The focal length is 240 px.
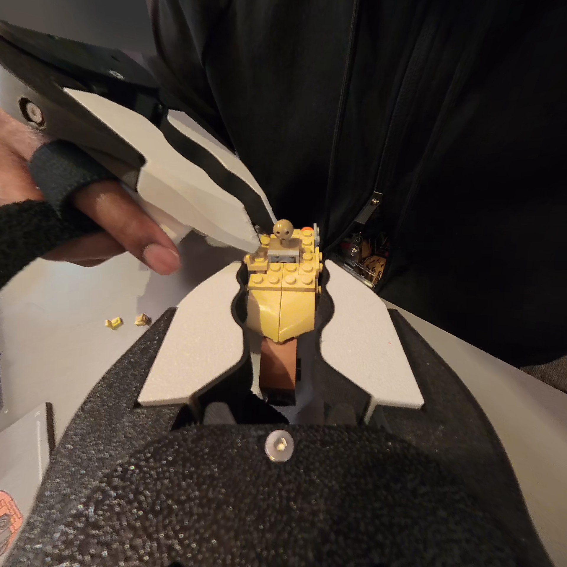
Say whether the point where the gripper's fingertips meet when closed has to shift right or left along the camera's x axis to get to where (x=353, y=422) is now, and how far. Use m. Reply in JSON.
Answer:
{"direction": "right", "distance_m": 0.017}

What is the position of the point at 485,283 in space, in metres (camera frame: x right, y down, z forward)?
(0.144, 0.000, 0.170)

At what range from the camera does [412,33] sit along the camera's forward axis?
0.13 metres

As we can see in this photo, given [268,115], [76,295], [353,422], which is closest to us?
[353,422]

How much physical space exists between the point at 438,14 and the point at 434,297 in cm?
17.5

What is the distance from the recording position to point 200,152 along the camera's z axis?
0.13 meters

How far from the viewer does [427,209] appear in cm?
17.3

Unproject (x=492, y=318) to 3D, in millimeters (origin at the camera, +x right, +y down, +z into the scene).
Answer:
(153, 26, 175)

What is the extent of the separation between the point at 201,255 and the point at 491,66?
0.26 meters

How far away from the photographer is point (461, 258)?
0.17 meters

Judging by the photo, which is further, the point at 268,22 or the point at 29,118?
the point at 268,22

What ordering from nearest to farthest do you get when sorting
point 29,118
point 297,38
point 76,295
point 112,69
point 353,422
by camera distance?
point 353,422, point 29,118, point 112,69, point 297,38, point 76,295

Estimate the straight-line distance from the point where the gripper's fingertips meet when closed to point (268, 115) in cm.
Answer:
16.5

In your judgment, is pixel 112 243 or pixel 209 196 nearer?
pixel 209 196

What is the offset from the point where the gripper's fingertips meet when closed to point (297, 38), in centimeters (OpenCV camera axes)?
(1.1, -17.4, 3.6)

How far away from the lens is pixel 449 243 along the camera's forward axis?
17.5 cm

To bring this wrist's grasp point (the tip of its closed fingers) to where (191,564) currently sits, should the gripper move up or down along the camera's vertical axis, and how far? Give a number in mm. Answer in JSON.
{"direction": "down", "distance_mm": 53}

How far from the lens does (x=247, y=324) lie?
114mm

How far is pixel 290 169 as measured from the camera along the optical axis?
0.24m

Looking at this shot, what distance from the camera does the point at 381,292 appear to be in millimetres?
231

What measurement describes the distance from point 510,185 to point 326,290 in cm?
13.2

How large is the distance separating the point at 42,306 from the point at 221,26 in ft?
1.10

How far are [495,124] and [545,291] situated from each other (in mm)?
105

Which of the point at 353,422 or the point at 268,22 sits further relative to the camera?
the point at 268,22

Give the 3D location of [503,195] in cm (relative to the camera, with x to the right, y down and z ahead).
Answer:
(13.1, -5.2, 14.2)

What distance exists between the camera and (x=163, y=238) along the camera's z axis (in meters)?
0.11

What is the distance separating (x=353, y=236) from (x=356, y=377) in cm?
19.2
